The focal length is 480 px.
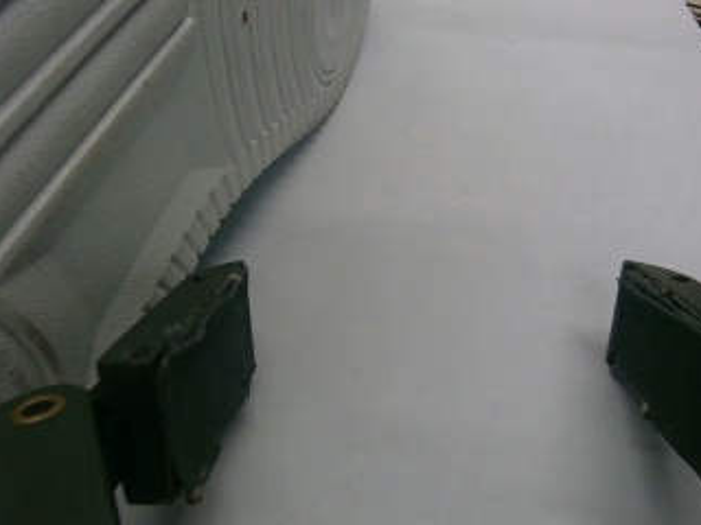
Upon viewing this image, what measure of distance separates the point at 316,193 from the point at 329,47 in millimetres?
47

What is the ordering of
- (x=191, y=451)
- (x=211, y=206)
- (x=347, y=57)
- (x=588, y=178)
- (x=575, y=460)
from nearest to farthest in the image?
(x=191, y=451) → (x=575, y=460) → (x=211, y=206) → (x=588, y=178) → (x=347, y=57)

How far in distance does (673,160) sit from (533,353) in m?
0.084

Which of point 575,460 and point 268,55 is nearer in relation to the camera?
point 575,460

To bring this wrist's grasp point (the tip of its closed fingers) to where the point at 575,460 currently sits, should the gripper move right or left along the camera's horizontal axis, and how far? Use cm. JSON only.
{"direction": "right", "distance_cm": 2.5}

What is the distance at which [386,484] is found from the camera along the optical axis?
8.8 cm

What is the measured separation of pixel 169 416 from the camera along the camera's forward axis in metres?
0.062

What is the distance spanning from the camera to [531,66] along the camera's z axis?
17.1 centimetres

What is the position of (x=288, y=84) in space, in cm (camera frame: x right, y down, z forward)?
(-1.6, -4.7, 12.6)

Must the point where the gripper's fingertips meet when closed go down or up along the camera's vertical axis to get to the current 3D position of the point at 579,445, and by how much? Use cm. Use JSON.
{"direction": "down", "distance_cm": 2.9}

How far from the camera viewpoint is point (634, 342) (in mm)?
78

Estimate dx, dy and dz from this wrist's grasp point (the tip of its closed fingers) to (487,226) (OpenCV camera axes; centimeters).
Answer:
(1.9, -1.6, 1.3)

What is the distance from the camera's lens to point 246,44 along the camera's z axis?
107 mm

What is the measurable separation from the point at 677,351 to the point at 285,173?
10.9 cm

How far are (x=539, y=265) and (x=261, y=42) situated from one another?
8.5cm

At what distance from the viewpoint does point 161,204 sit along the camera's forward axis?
9.8cm

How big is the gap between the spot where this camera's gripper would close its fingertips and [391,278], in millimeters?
10

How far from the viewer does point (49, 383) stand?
0.079m

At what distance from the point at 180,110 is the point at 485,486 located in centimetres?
9.3

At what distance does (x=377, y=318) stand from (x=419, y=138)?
0.067m

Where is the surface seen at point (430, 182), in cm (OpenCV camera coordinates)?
(2.3, -2.3, 13.6)

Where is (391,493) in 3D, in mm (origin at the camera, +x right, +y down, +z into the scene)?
(8, 42, 87)

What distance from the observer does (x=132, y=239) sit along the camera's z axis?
94 millimetres

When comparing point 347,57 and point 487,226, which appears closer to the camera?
point 487,226

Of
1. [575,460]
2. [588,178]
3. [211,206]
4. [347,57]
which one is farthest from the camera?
[347,57]

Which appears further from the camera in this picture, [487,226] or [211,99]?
[487,226]

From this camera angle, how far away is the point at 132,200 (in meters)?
0.091
